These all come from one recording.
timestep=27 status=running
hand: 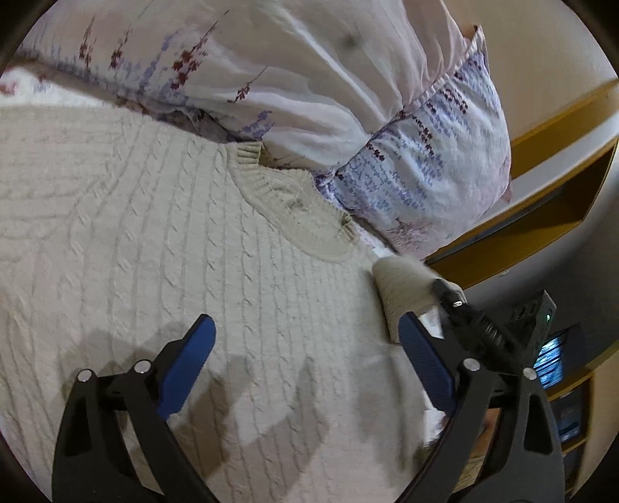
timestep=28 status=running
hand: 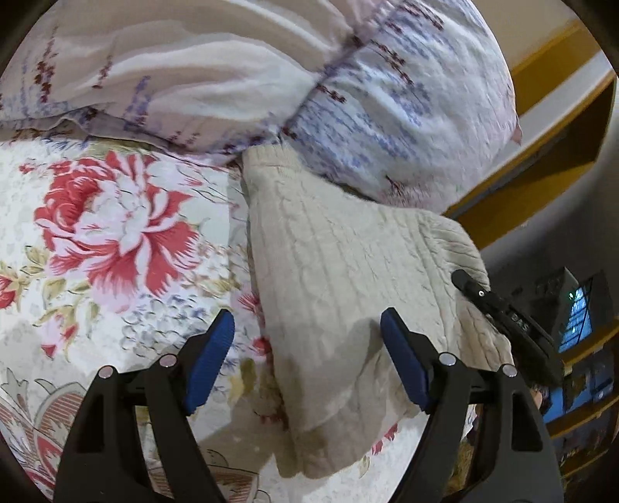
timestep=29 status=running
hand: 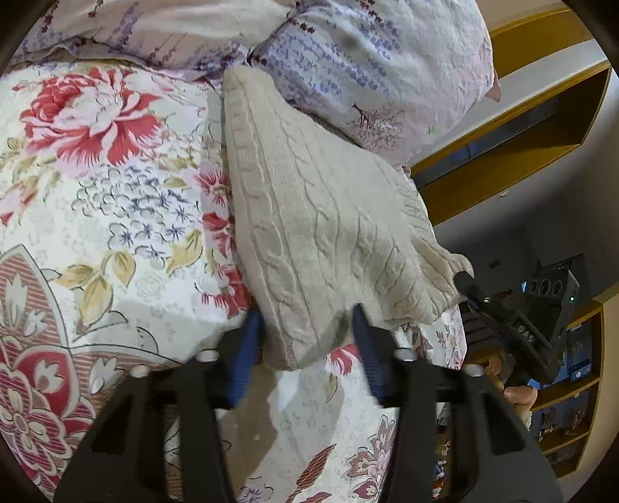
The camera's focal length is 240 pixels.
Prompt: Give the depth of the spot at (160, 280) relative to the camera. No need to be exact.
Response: The estimated depth of the spot at (160, 280) from the camera is 9 cm.

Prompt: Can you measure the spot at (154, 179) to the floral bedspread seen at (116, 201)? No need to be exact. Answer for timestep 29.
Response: Taking depth into account, the spot at (154, 179) and the floral bedspread seen at (116, 201) are 3 cm apart.

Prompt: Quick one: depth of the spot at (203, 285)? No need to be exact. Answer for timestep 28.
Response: Seen from the camera, the spot at (203, 285) lies at a depth of 14 cm.

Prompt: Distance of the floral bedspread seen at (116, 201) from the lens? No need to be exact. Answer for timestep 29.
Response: The distance between the lens and the floral bedspread seen at (116, 201) is 9 cm.

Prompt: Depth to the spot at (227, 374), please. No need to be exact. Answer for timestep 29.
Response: The estimated depth of the spot at (227, 374) from the camera is 7 cm.

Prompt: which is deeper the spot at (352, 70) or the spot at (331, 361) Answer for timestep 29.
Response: Of the spot at (352, 70) and the spot at (331, 361), the camera is farther from the spot at (352, 70).

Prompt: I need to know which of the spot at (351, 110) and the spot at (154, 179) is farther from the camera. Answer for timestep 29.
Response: Of the spot at (351, 110) and the spot at (154, 179), the more distant from the viewpoint is the spot at (351, 110).

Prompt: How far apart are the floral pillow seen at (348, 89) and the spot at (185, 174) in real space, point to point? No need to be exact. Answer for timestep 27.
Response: The straight-line distance between the floral pillow seen at (348, 89) and the spot at (185, 174) is 17 cm.

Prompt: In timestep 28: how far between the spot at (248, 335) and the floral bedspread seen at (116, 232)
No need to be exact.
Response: Measured in 3D, the distance from the spot at (248, 335) to the floral bedspread seen at (116, 232) is 11 cm.

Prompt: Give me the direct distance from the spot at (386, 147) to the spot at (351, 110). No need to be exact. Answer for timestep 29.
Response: The segment joining the spot at (386, 147) and the spot at (351, 110) has a length of 12 cm.

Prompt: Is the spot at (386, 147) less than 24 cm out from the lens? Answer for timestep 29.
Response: Nope

